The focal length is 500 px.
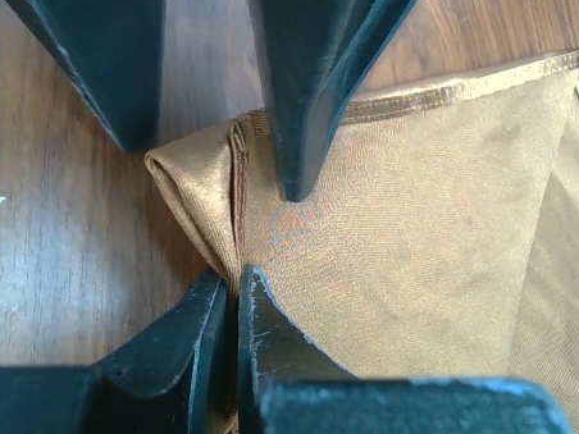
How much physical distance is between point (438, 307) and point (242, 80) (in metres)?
0.114

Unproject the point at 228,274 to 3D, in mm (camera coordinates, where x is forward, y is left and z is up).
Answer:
(130, 16, -15)

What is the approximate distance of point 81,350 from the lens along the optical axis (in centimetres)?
13.8

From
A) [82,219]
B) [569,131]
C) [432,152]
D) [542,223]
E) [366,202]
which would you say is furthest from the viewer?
[569,131]

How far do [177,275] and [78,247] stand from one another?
0.100ft

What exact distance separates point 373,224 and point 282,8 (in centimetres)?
12.1

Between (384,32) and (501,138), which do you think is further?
(501,138)

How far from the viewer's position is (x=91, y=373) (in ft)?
0.114

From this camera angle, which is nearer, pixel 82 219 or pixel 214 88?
pixel 82 219

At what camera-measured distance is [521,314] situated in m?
0.214

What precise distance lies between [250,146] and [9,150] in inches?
2.89

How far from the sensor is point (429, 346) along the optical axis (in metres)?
0.189

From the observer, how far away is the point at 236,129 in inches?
5.88

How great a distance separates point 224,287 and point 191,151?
0.040 m

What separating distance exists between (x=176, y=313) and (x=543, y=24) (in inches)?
10.72

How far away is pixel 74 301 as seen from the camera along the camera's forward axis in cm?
14.0

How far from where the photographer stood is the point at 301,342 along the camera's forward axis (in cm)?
9.0

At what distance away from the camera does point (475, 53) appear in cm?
24.6

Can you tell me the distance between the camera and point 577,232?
0.244 m

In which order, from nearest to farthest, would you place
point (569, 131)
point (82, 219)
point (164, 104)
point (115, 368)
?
1. point (115, 368)
2. point (82, 219)
3. point (164, 104)
4. point (569, 131)

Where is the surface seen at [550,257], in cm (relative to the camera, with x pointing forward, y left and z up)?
(23.1, -11.7, -1.8)

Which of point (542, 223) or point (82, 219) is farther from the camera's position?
point (542, 223)

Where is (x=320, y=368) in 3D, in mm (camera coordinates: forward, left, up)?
(78, -5, -23)
